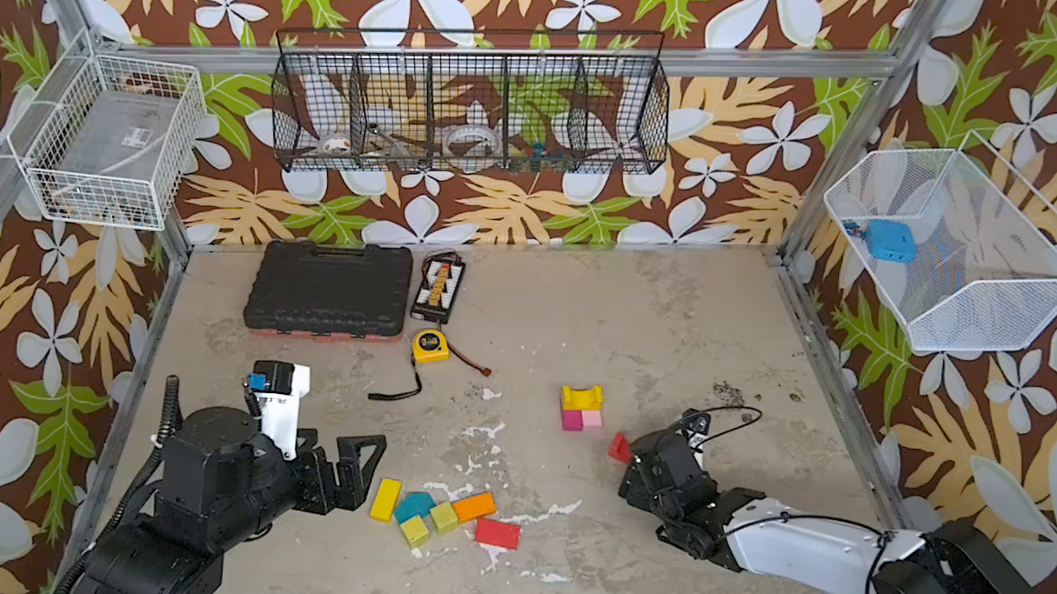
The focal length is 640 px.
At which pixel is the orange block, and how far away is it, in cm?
(483, 504), 90.6 cm
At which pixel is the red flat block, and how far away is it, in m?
(486, 532), 0.888 m
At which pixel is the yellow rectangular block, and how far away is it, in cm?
(388, 497), 90.6 cm
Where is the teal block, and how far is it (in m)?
(414, 503), 0.882 m
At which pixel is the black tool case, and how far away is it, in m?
(324, 298), 1.101 m
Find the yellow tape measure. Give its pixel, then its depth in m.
(432, 346), 1.055 m
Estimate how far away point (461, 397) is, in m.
1.025
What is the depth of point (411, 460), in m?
0.961
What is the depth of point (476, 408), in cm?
100.9
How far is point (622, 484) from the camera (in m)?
0.867
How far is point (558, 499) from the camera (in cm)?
91.9
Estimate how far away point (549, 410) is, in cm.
100.8
